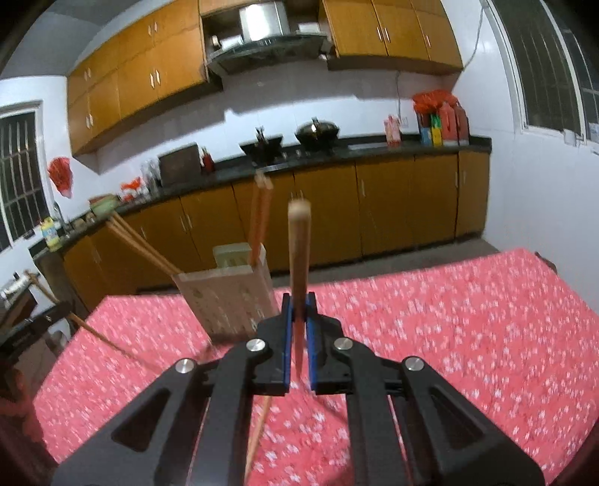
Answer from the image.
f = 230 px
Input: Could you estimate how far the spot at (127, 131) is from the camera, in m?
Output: 1.58 metres
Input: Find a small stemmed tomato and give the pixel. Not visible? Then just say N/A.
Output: N/A
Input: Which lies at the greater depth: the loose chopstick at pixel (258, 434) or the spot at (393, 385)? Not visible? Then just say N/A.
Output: The loose chopstick at pixel (258, 434)
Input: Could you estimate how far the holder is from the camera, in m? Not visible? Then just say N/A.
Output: 0.30 metres
